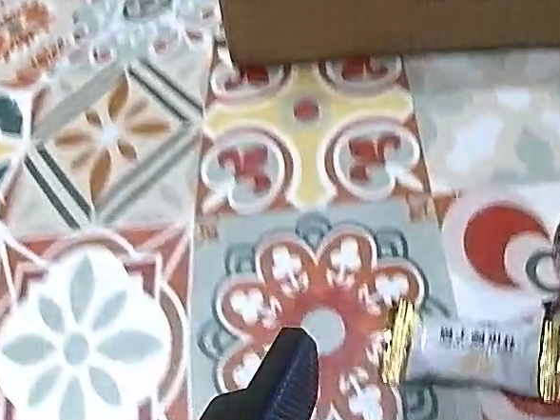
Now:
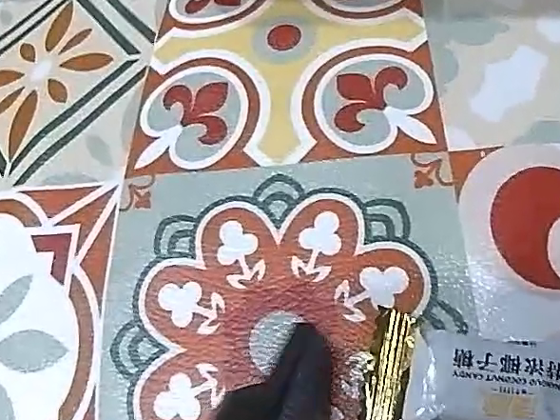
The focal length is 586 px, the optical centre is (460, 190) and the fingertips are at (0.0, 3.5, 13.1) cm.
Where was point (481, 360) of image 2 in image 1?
[458, 335]
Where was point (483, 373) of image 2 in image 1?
[459, 344]
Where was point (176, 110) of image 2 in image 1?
[228, 167]
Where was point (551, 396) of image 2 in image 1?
[506, 359]
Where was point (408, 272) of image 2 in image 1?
[408, 280]
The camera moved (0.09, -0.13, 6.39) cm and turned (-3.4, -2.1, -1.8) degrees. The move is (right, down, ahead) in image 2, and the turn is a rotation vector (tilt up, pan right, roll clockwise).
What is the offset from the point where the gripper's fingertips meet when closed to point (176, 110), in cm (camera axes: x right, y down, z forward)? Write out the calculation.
Same point in image 1: (228, 167)
Lens distortion: too large to triangulate
Depth ≈ 15.7 cm
Right of the camera ≈ -8.4 cm
Down from the camera ≈ -2.4 cm
From the fingertips = (right, down, depth) - fingertips = (-8.4, -2.4, 15.7) - (0.0, 3.5, 13.1) = (-8.4, -5.9, 2.6) cm
Would the fingertips close on that exact spot? no
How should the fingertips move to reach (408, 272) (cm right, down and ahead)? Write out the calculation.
Same point in image 1: (408, 280)
Lens distortion: small
With the camera's turn undone = (408, 280) rotated by (3.4, 2.1, 1.8) degrees = (428, 243)
Disparity in y = 243 - 272 = -29 px
Pixels from centre = 243 - 190 = 53 px
Depth = (focal length * move down - pixels from centre * move ahead) / disparity = (586 * (-0.13) - 53 * 6.39) / (-29) = (-76.18 - 338.67) / (-29) = -414.85 / (-29) = 14.3 cm
Right of the camera = (x - centre x) * depth / focal length = (408 - 460) * 14.3 / 586 = -1.3 cm
Down from the camera = (y - centre y) * depth / focal length = (272 - 190) * 14.3 / 586 = 2.0 cm
From the fingertips = (right, down, depth) - fingertips = (-1.3, 2.0, 14.3) - (0.0, 3.5, 13.1) = (-1.3, -1.5, 1.2) cm
Would the fingertips close on that exact spot? no
